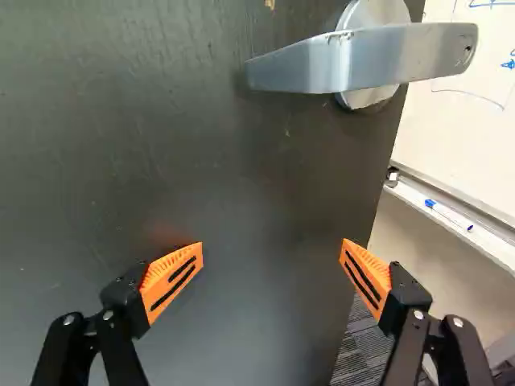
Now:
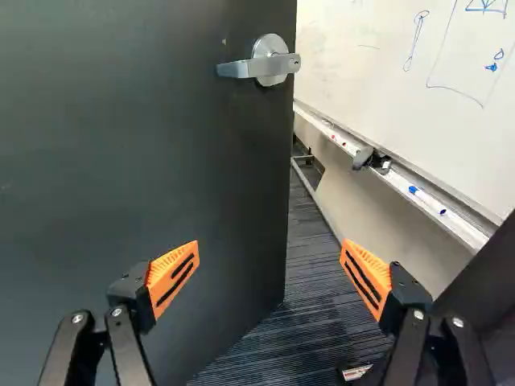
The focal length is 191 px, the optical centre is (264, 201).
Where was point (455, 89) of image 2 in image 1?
[467, 92]
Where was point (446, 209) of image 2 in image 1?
[473, 225]
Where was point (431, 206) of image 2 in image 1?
[454, 221]
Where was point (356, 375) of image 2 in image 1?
out of view
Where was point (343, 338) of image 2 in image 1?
[365, 374]
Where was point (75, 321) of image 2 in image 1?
on the gripper
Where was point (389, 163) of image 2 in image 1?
[396, 175]
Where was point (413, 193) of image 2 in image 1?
[430, 207]
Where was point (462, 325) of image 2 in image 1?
on the gripper
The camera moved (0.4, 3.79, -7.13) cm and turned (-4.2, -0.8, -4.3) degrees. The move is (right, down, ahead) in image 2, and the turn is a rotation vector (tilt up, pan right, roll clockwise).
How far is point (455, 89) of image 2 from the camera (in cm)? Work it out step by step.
Same point in image 1: (467, 92)
Lens distortion: too large to triangulate
Estimated depth ≈ 45.7 cm
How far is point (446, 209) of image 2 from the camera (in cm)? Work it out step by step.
Same point in image 1: (473, 225)
Lens distortion: too large to triangulate
Estimated depth ≈ 49.9 cm
